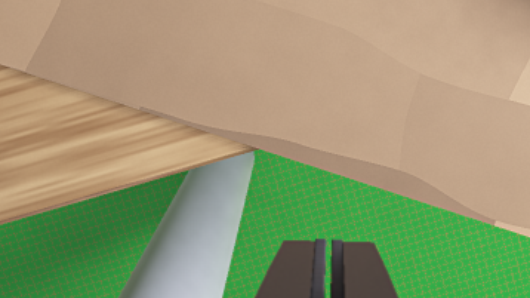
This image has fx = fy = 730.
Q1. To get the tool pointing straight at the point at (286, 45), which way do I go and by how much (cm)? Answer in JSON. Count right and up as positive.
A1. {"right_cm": -1.8, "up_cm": 3.1}

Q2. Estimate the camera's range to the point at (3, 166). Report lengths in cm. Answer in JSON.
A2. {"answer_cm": 28.8}

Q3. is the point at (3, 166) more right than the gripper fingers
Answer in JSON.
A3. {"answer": false}

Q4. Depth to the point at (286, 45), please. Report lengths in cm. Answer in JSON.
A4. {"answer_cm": 28.5}

